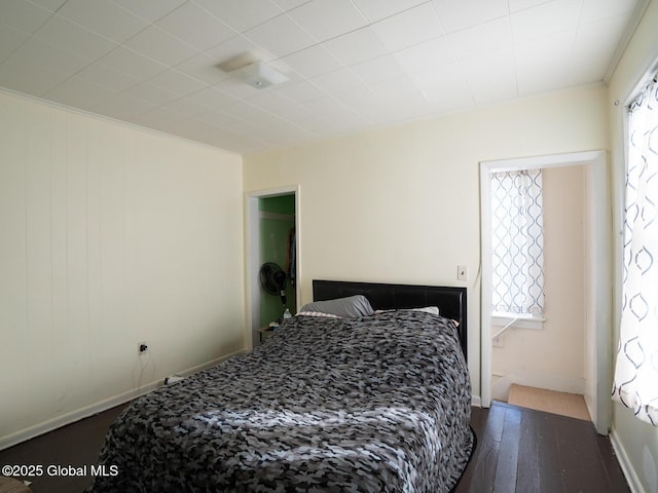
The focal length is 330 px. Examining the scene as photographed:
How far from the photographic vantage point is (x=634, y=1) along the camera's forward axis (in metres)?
1.47

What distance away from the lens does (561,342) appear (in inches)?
128

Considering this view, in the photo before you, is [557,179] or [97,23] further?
[557,179]

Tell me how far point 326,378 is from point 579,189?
308 centimetres

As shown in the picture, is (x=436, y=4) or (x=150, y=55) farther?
(x=150, y=55)

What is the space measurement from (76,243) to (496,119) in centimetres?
349

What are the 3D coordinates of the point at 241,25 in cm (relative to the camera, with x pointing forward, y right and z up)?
(163, -44, 111)

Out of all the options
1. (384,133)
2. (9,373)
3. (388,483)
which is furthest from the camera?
(384,133)

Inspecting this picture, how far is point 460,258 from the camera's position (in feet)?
8.96

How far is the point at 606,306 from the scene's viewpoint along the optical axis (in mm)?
2188

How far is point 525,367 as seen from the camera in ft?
11.2

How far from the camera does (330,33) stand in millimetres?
1708

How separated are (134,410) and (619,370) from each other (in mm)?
2340

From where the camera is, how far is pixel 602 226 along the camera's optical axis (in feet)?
7.20

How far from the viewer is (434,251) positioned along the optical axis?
2.84 m

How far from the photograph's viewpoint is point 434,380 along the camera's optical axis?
182 cm

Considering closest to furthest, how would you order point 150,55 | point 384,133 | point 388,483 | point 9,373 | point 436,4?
point 388,483 → point 436,4 → point 150,55 → point 9,373 → point 384,133

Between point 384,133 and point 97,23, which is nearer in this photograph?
point 97,23

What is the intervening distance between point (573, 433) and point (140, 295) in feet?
11.9

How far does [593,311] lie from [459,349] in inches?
38.7

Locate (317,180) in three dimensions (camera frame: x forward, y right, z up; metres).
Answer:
(3.50, -0.13, 0.71)

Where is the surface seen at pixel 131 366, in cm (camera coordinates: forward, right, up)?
(296, -179, -108)

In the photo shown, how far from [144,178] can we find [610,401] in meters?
4.10
